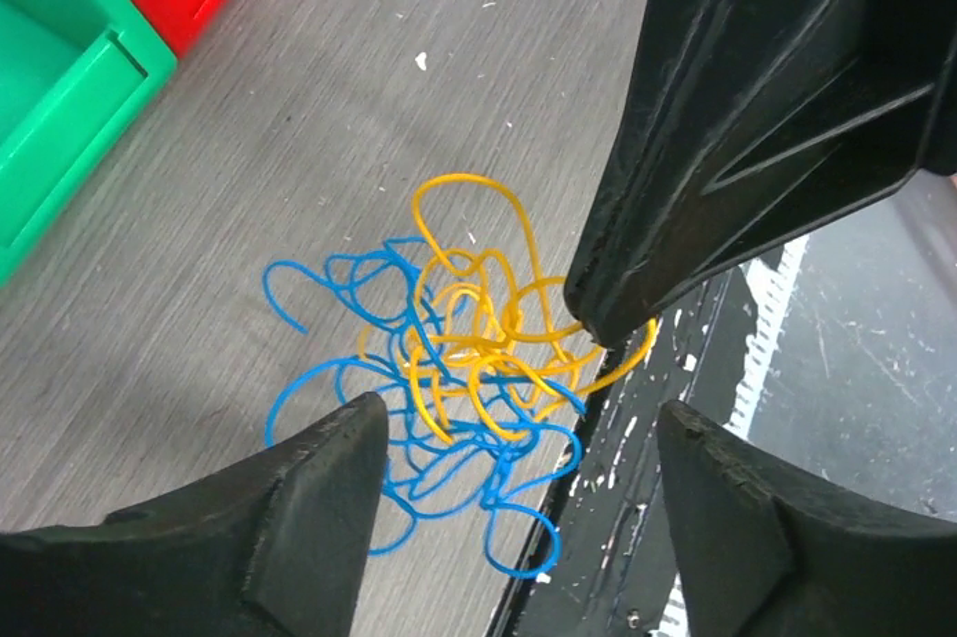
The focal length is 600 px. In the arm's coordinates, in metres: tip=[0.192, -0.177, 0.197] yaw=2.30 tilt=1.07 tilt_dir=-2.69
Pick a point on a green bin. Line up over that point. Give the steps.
Green bin: pixel (72, 102)
Going straight down, the gripper lands at: (361, 408)
Offset right in the picture ~ -0.126 m
Offset up in the picture ~ 0.117 m
Picture right, in the arm's axes = (cos(yaw), sin(yaw)) = (cos(2.30), sin(2.30)) = (-0.666, 0.746)
Picture up, in the arm's axes = (-sin(yaw), cos(yaw)) = (-0.746, -0.666)
Move = offset right * picture right + offset up * picture up = -0.126 * (-0.666, 0.746) + 0.117 * (-0.746, -0.666) = (-0.003, -0.172) m
New position = tip + move = (0.192, -0.177) + (-0.003, -0.172) = (0.189, -0.349) m
Distance to move = sqrt((-0.003)**2 + (-0.172)**2) = 0.172 m
Lined up before moving (within 0.02 m)? 0.172 >= 0.02, so no
